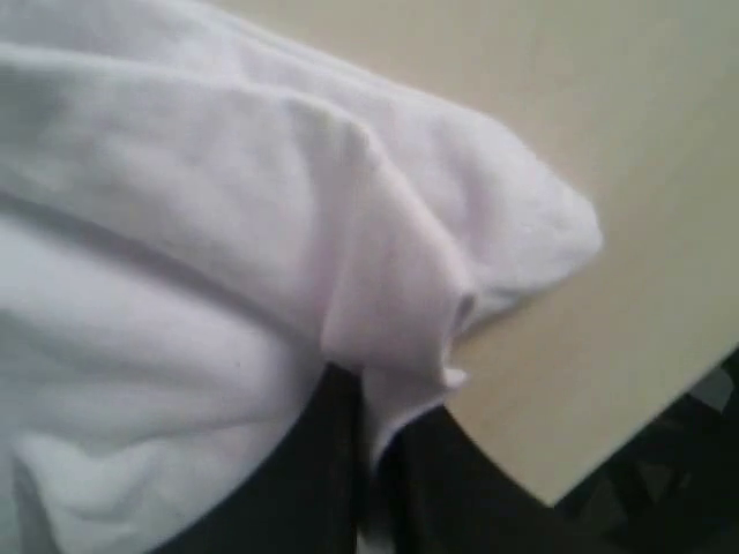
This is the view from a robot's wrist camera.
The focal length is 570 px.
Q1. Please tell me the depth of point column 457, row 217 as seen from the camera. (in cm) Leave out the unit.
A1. 11

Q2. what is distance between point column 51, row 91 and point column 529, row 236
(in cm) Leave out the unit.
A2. 9

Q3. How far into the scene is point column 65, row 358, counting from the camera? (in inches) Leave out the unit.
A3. 4

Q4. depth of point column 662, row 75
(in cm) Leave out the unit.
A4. 10

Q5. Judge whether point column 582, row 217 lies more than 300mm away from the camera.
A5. nope

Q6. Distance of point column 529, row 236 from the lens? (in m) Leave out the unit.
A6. 0.11

